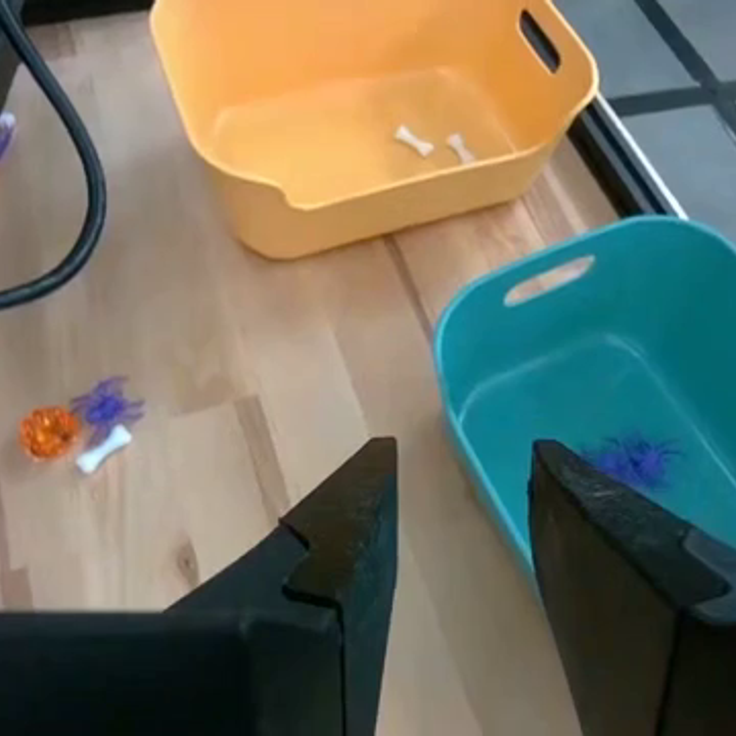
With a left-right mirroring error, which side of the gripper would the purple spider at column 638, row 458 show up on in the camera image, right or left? left
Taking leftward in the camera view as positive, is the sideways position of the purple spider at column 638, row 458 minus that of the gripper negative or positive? negative
